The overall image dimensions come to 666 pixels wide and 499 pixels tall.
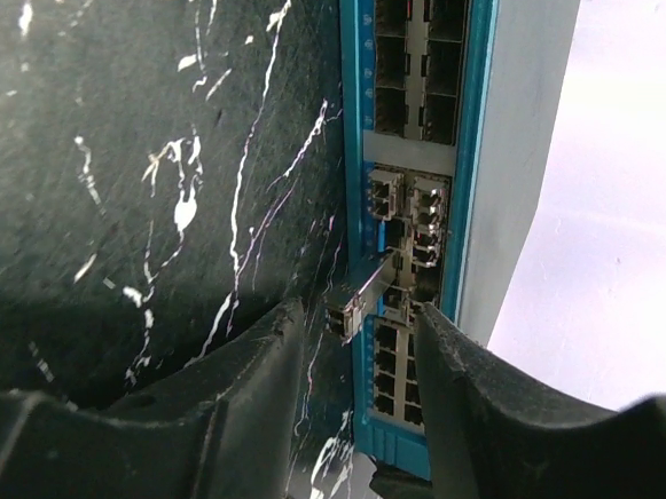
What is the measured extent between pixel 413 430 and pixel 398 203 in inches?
4.62

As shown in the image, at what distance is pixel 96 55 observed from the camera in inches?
3.04

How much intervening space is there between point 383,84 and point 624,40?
648 mm

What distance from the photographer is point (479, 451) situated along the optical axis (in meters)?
0.07

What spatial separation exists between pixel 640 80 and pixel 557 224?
23.4 centimetres

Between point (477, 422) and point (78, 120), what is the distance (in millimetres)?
74

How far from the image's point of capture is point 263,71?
0.375 feet

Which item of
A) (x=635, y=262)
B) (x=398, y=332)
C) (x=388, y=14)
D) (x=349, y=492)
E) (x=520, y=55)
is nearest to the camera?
(x=388, y=14)

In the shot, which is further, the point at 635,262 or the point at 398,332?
the point at 635,262

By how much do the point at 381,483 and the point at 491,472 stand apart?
0.21 meters

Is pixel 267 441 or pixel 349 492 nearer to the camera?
pixel 267 441

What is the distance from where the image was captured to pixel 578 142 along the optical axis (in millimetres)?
733

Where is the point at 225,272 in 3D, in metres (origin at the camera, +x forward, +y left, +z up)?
(0.119, 0.025, -0.006)

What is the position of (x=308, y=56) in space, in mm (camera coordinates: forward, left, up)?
(129, 6, 50)

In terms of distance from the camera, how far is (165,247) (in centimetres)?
10.0

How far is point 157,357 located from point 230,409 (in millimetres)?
38

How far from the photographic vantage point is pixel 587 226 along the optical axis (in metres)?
0.71

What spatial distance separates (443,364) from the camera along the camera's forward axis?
0.10m

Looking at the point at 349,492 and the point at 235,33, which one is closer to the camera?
the point at 235,33

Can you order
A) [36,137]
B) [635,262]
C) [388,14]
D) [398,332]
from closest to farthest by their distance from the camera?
[36,137], [388,14], [398,332], [635,262]

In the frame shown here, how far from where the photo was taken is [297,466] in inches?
7.35

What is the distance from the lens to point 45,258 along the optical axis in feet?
0.25

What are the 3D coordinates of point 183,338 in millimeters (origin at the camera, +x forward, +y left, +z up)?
(111, 32, -20)
